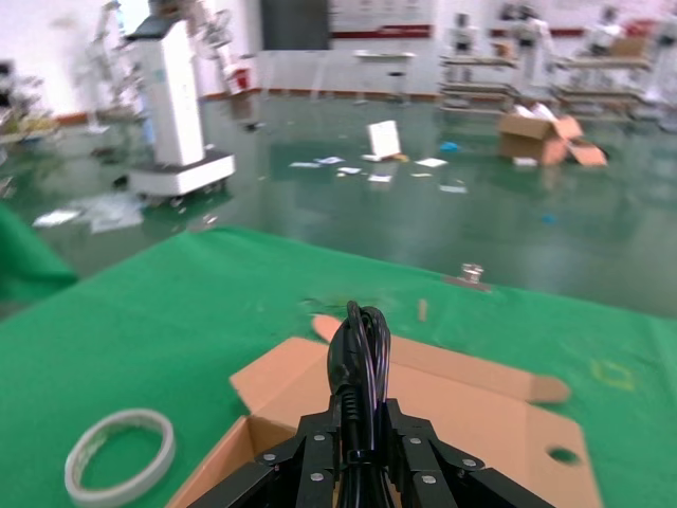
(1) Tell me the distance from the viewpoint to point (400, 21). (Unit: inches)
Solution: Looking through the camera, point (400, 21) is about 261.8 inches away.
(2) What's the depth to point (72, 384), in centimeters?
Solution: The z-distance from the camera to point (72, 384) is 46.2 centimeters.
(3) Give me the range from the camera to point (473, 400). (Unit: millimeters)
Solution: In this image, the depth of point (473, 400) is roughly 435 millimeters.
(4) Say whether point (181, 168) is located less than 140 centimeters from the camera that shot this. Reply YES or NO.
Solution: NO
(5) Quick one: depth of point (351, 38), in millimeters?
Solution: Looking through the camera, point (351, 38) is about 6932 millimeters away.
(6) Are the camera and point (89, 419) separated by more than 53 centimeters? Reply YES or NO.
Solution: NO
